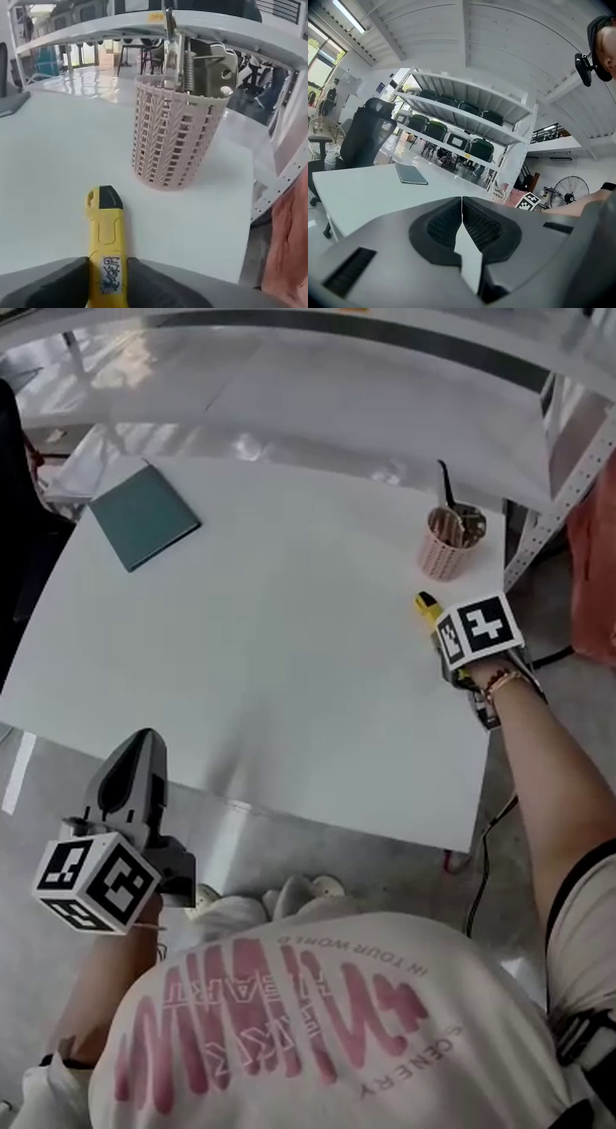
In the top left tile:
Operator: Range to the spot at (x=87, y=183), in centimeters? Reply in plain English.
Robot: Maybe 17.6cm.
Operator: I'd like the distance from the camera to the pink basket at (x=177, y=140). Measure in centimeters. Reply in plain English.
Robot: It's 15.4cm away.
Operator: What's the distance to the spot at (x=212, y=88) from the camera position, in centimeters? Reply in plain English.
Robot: Somewhere near 14.0cm.
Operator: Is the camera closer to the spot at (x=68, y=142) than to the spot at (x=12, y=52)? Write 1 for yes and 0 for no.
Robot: 1
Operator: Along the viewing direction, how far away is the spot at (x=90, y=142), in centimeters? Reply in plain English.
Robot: I'd say 25.3cm.
